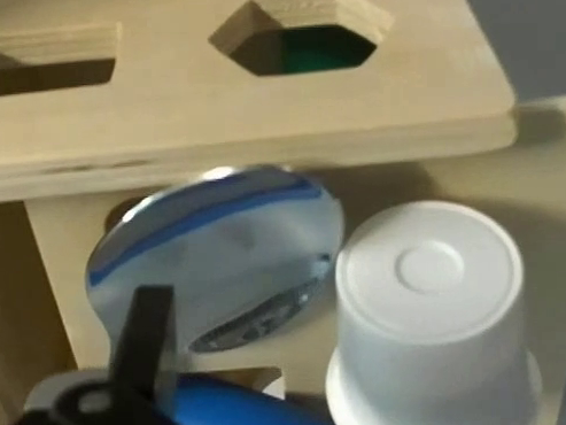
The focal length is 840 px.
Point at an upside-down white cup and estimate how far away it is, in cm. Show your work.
Position in the image: (431, 311)
Opposite edges: (336, 341), (527, 341)
Apparent size = 527 − 336 = 191 px
Actual size ≈ 4.0 cm
Distance from the camera = focal length × actual size ÷ apparent size = 840 × 4.0 ÷ 191 = 17.6 cm
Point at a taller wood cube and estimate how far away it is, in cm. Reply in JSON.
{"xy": [198, 103], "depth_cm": 18.0}
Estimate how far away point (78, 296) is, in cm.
20.9
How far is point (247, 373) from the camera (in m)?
0.238
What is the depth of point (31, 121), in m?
0.181
